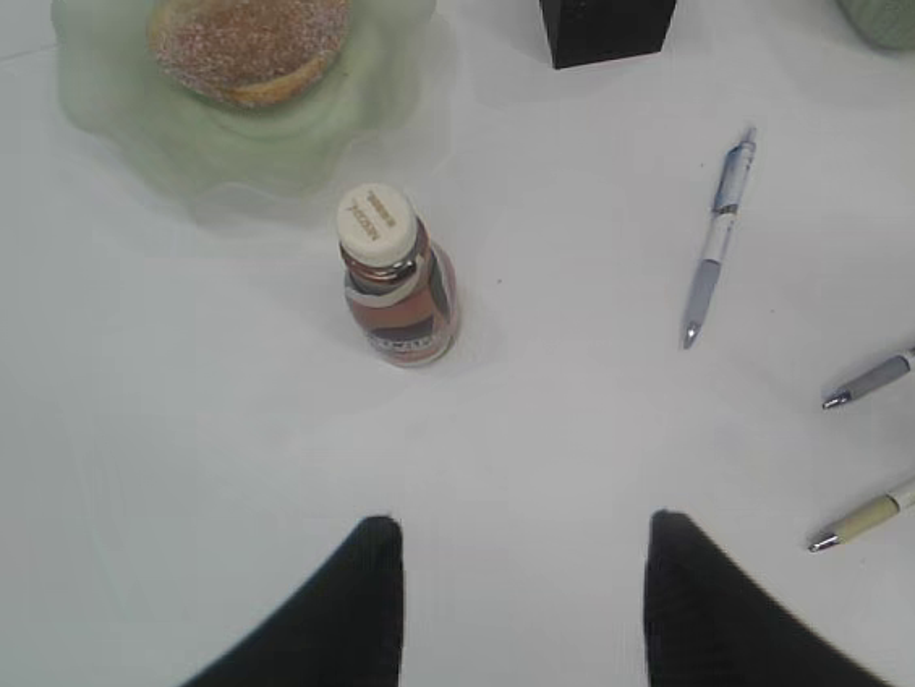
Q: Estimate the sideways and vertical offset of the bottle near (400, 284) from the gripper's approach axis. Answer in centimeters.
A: Move 5.2 cm to the left and 2.2 cm down.
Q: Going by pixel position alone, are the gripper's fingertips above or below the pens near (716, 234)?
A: The gripper's fingertips appear below the pens near (716, 234) in the photo.
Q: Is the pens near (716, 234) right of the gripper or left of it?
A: For the pens near (716, 234), it's right.
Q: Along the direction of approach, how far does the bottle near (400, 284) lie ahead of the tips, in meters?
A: That'd be 0.240 m.
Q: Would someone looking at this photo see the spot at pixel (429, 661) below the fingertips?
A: Yes.
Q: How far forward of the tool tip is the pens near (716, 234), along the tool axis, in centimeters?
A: Roughly 38.1 cm.
